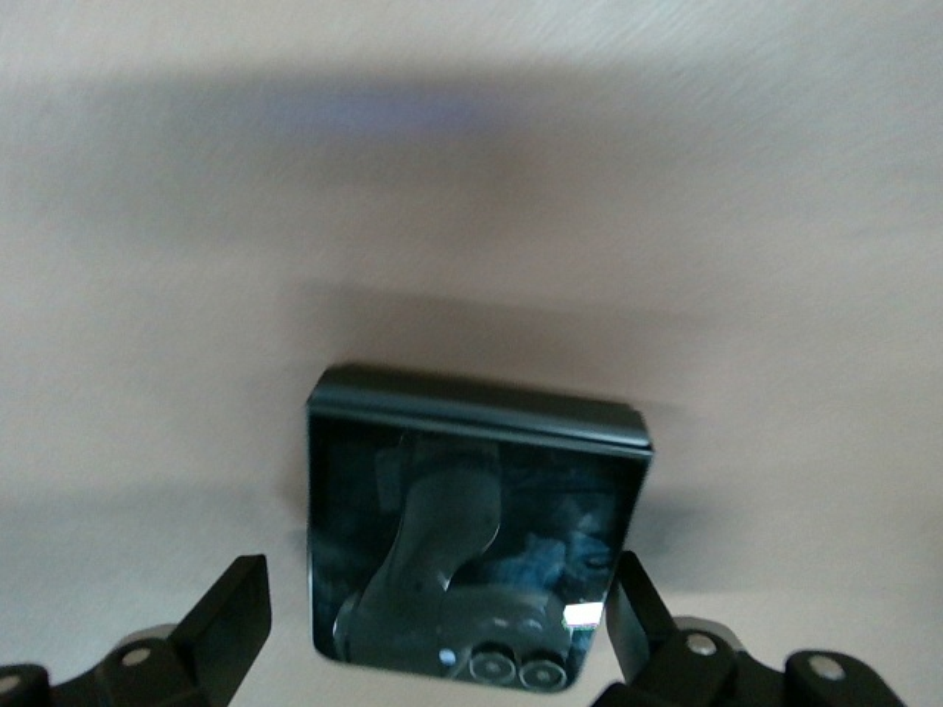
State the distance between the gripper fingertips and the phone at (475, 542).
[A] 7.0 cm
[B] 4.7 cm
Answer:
[B] 4.7 cm
